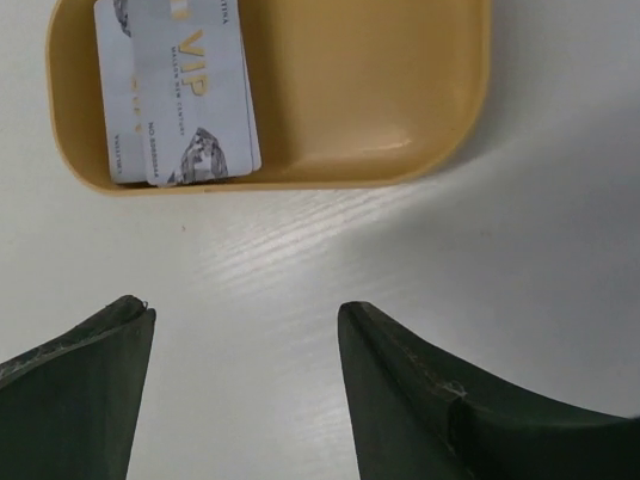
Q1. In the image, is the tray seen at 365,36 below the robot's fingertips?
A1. no

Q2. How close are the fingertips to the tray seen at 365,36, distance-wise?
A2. 0.137 meters

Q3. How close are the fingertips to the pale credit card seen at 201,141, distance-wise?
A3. 0.103 meters

